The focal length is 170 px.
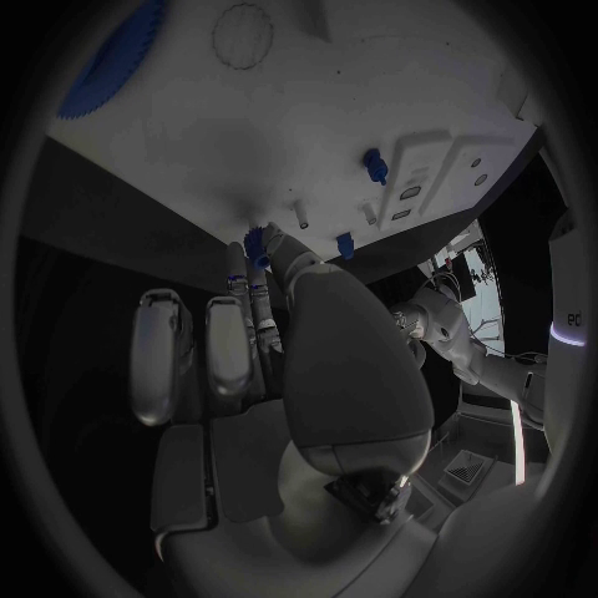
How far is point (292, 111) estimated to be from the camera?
63mm

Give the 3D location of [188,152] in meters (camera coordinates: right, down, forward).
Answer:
(-0.054, -0.060, 0.063)

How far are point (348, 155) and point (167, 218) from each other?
132 mm

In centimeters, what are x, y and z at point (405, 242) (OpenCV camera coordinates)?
(22.5, -9.2, 29.0)

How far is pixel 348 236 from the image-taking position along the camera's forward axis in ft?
0.639

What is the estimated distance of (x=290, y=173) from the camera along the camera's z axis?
101mm

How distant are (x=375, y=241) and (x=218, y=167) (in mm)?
243

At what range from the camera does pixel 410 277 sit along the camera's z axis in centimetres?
119.9

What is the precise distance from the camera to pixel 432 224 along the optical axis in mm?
238

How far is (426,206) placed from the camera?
15.8 centimetres

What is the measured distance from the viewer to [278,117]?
0.212 ft

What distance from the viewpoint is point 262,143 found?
7.6 cm

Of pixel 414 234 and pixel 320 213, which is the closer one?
pixel 320 213

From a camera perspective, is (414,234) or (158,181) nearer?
(158,181)

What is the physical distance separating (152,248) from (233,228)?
3.03 inches

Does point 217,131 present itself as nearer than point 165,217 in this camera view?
Yes

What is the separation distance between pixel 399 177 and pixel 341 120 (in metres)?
0.074

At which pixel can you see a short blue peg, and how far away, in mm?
[374,163], 95 mm
